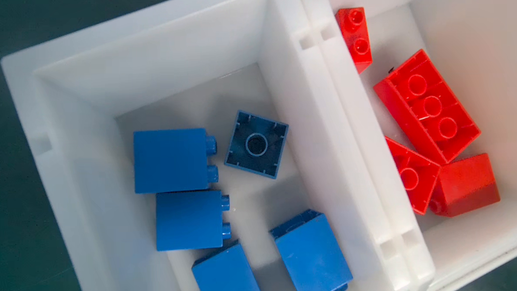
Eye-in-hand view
Q: Consider two statements: the blue lego @ column 258, row 138 is to the right of the small blue brick @ column 171, row 153, and the blue lego @ column 258, row 138 is to the left of the small blue brick @ column 171, row 153. Which statement holds, the first claim or the second claim?
A: The first claim.
Q: If the blue lego @ column 258, row 138 were slid straight toward the small blue brick @ column 171, row 153, would it move right or left across the image?
A: Left.
